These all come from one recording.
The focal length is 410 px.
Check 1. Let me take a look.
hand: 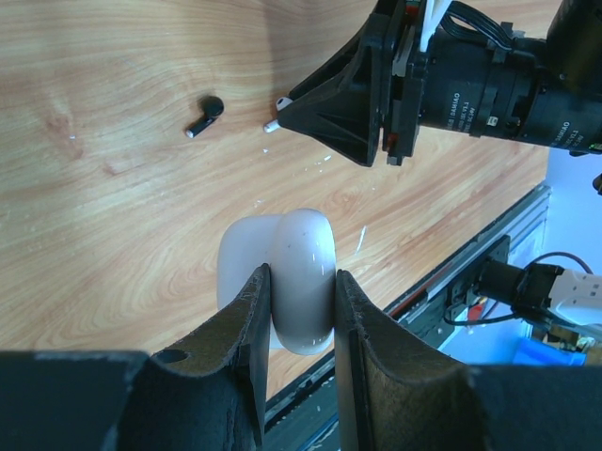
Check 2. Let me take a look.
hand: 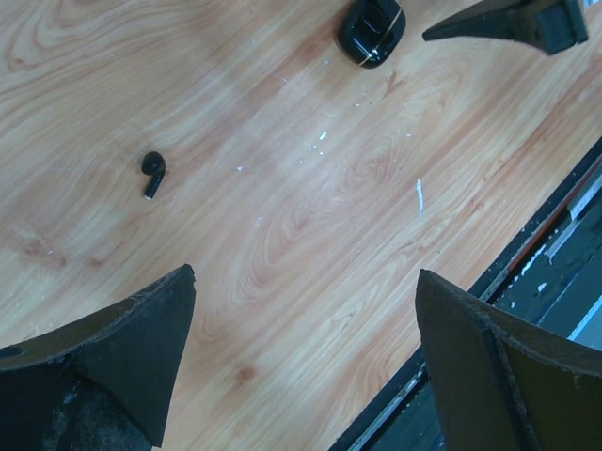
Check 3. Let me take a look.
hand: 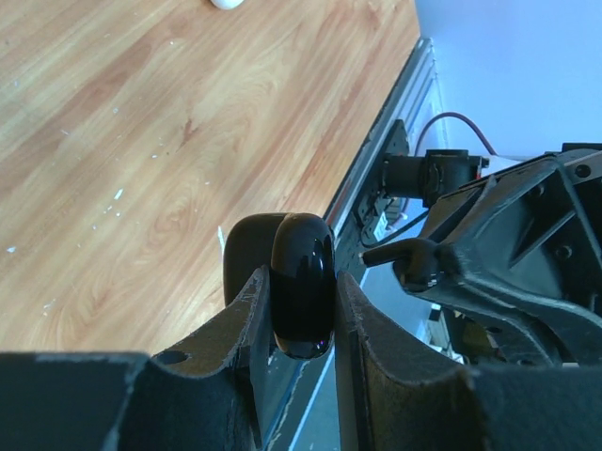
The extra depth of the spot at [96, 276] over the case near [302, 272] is 0.133 meters.
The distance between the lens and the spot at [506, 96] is 0.765 meters.
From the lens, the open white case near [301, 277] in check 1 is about 0.133 meters away.
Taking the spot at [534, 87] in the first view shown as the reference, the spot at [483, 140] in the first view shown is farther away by 0.349 meters.
